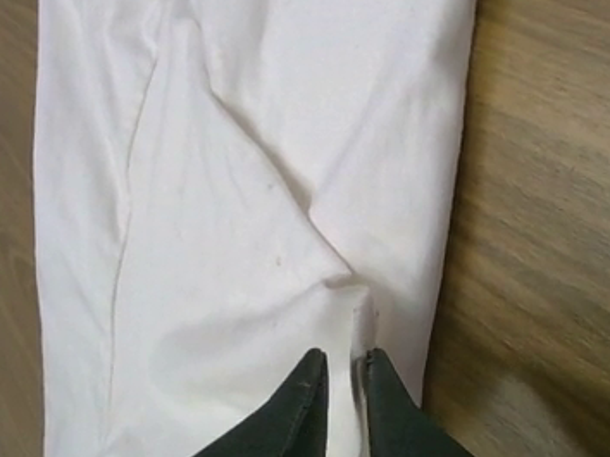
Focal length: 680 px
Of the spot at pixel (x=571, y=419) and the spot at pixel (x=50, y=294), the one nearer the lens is the spot at pixel (x=571, y=419).
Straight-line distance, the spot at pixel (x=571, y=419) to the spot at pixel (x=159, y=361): sixteen centimetres.
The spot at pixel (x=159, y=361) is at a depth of twenty-five centimetres.
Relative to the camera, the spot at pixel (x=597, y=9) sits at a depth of fourteen centimetres.
